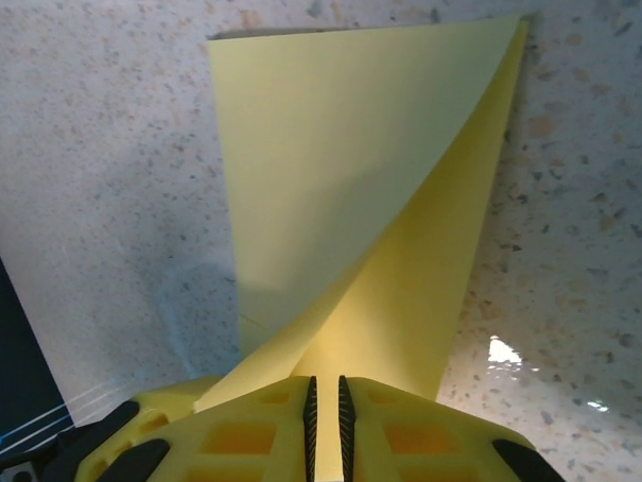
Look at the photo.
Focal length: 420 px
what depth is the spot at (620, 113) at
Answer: 66 millimeters
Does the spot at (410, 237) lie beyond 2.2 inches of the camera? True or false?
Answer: true
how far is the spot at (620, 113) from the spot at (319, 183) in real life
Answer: 69 millimeters
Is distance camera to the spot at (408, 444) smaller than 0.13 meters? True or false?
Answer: true
